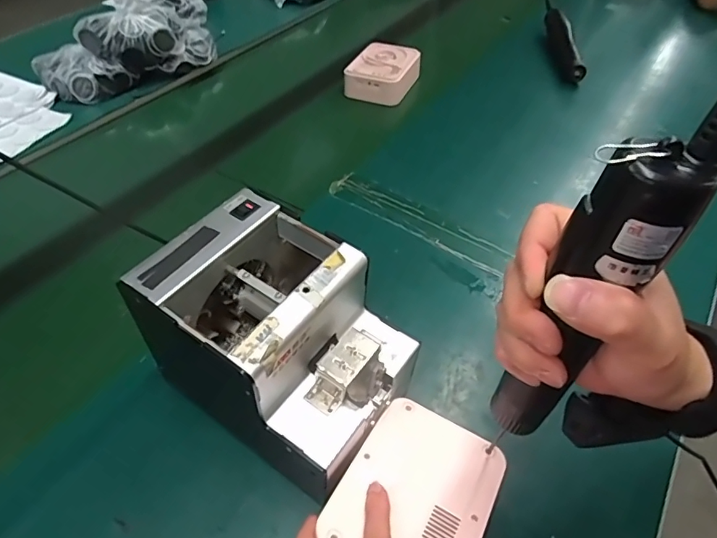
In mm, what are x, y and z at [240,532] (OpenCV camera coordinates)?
(-88, 198, 366)

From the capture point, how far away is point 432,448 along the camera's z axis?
36.5 cm

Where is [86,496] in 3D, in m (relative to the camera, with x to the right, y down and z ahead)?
(-0.212, 0.177, 0.380)

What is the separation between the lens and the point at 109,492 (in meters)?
0.38

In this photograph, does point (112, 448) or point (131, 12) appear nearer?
point (112, 448)

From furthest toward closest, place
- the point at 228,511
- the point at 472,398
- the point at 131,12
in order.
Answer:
the point at 131,12, the point at 472,398, the point at 228,511

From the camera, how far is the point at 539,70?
2.733ft

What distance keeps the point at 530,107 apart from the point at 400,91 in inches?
8.26

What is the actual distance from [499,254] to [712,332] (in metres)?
0.29

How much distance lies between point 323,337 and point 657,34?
1.07m

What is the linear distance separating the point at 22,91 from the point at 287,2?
1.826 ft

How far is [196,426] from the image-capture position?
415 millimetres

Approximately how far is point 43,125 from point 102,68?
13.0 cm

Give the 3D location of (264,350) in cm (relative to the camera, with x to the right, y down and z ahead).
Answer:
(-5.7, 5.0, 29.9)

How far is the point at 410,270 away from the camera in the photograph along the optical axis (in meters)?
0.54

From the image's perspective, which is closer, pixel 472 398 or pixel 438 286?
pixel 472 398

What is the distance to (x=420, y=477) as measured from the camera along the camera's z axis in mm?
346

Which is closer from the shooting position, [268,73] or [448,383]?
[448,383]

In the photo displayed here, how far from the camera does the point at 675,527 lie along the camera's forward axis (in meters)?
0.88

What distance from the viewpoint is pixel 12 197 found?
66.3 centimetres

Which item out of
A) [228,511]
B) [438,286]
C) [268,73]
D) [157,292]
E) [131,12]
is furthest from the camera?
[268,73]

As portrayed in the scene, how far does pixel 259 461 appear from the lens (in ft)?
1.30

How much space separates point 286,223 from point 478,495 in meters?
0.24
